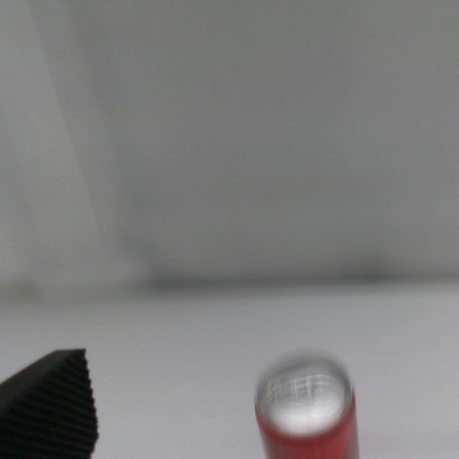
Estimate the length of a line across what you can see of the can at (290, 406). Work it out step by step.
Actual size ≈ 5.5 cm
Endpoints: (255, 406), (355, 406)
Size in the image = 355 − 255 = 100 px
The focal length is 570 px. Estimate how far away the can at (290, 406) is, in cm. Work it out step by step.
Distance = focal length × actual size / size in the image = 570 × 5.5 / 100 = 31.4 cm
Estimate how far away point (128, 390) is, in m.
0.53
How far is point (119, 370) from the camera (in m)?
0.55
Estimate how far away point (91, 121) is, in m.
0.54
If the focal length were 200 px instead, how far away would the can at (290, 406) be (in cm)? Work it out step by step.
Distance = focal length × actual size / size in the image = 200 × 5.5 / 100 = 11.0 cm
